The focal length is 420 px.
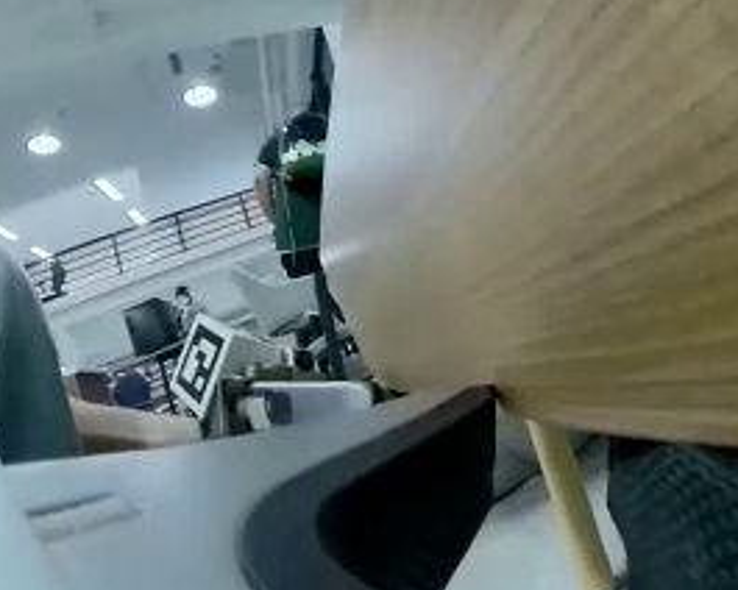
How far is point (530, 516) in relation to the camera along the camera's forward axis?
1.989 feet

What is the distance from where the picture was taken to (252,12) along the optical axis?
2722 mm

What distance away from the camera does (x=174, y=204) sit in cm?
733.2

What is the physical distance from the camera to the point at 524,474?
70.2 centimetres

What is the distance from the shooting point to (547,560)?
19.48 inches

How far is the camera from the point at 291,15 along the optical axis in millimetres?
2792
